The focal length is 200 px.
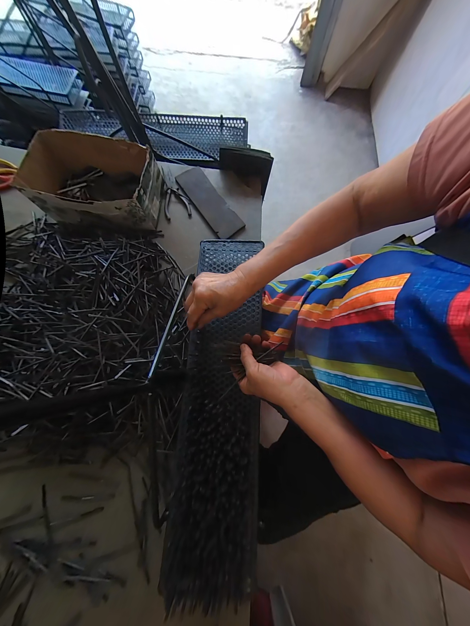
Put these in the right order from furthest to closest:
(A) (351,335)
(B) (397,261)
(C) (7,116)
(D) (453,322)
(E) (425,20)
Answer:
(C) (7,116)
(E) (425,20)
(A) (351,335)
(B) (397,261)
(D) (453,322)

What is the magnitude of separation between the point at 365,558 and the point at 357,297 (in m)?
1.218

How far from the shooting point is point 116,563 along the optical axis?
36.4 cm

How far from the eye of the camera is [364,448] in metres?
0.262

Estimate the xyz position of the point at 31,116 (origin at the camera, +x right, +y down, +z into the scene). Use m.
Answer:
(-0.990, -0.957, 0.978)

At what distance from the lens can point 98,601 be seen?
344mm

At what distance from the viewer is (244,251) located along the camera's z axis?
45.3 centimetres

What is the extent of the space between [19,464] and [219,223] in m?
0.686

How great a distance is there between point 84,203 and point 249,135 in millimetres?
1519

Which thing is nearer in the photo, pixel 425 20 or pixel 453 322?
pixel 453 322

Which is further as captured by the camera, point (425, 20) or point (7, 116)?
point (7, 116)

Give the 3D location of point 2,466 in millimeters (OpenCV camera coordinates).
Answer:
(-453, 299, 392)

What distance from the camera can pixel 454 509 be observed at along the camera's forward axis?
0.194 metres

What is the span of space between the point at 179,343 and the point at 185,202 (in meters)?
0.408

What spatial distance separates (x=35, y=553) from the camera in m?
0.357

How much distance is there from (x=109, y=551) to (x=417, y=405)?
22.00 inches

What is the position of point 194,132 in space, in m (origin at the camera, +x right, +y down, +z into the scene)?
(-0.142, -0.630, 0.702)

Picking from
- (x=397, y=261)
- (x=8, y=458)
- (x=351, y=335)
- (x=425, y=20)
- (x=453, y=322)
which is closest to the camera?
(x=453, y=322)

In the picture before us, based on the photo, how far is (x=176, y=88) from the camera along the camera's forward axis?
160.6 centimetres

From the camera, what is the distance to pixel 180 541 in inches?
11.22

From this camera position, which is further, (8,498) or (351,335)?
(8,498)

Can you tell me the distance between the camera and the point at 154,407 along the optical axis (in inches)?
16.05

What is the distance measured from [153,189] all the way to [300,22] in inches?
98.76
